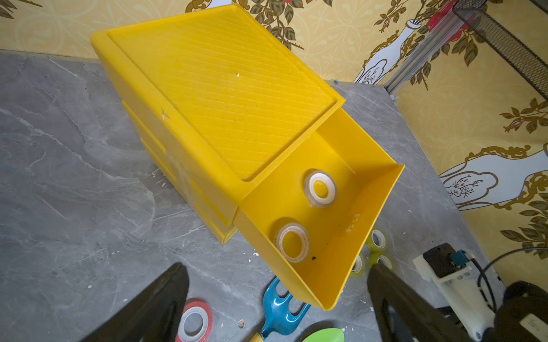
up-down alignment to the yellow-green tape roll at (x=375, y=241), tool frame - Down by 24.5 centimeters.
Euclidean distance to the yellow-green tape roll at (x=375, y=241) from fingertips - 41.3 centimeters.
